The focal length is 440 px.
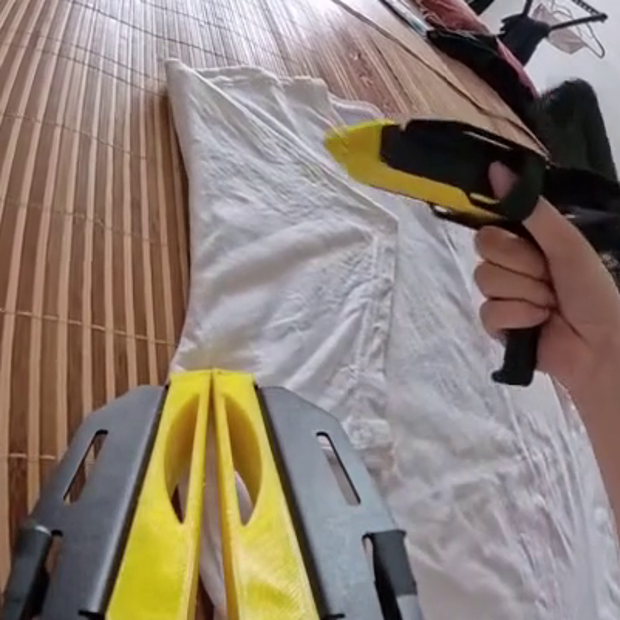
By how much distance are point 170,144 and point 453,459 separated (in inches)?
13.36

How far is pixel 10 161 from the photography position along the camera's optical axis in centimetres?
21.7

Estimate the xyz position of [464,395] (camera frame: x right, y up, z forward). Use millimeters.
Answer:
(149, -75, 405)

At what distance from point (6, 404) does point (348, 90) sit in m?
0.588

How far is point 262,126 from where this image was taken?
39.4 cm

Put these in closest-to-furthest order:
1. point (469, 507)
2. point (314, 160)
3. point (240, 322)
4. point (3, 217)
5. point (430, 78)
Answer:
point (3, 217) → point (240, 322) → point (469, 507) → point (314, 160) → point (430, 78)

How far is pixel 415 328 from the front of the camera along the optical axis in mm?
399

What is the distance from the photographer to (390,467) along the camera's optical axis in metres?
0.297

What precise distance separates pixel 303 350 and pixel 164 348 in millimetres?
98

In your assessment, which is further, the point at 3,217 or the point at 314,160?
the point at 314,160

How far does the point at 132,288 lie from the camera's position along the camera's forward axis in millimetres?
235

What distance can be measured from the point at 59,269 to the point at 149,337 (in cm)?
6.2

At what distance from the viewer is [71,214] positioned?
9.05 inches

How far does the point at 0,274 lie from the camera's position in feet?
0.605

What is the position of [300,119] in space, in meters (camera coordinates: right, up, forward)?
(-0.003, 0.201, 0.450)

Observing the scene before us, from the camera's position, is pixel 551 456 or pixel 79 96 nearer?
pixel 79 96

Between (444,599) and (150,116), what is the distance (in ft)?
1.425

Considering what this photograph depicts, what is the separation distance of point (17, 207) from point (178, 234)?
0.344 ft

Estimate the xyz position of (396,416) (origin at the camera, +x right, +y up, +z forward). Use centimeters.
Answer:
(6.8, -7.8, 32.8)

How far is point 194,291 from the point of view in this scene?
257 mm

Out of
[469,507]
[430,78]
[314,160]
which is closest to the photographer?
[469,507]

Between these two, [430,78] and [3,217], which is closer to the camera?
[3,217]

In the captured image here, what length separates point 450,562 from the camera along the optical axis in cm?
29.9
